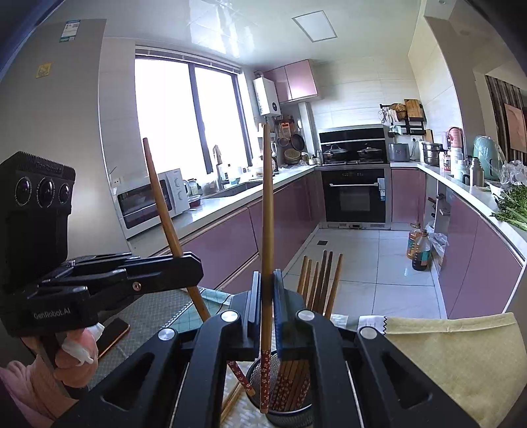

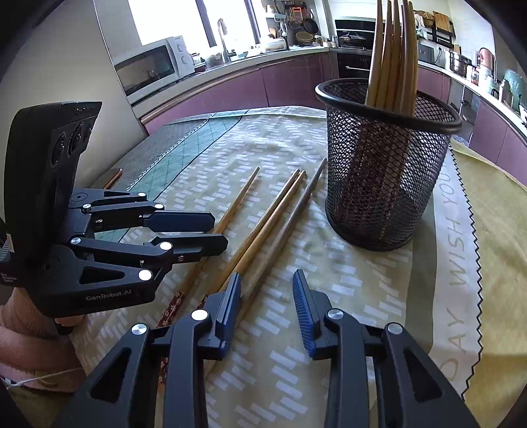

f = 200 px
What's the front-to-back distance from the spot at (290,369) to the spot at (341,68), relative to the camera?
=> 144.8 cm
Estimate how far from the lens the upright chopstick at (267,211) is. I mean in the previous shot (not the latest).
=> 13.4 cm
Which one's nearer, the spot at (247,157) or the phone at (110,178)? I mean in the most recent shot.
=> the spot at (247,157)
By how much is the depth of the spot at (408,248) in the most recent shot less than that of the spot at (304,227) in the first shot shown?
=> 196.1 cm
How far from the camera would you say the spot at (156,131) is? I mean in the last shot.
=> 42.1 cm
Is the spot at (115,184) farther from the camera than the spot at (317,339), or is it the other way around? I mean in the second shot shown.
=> the spot at (115,184)
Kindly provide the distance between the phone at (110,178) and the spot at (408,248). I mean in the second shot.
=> 45.5 cm
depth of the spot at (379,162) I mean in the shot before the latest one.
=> 189.4 cm
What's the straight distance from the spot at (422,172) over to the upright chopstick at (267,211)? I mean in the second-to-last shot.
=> 219.2 cm
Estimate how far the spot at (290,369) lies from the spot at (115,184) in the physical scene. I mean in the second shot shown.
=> 37.9 cm
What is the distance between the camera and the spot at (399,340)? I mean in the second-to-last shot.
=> 23.7 cm
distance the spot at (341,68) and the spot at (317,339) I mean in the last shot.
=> 241.4 cm
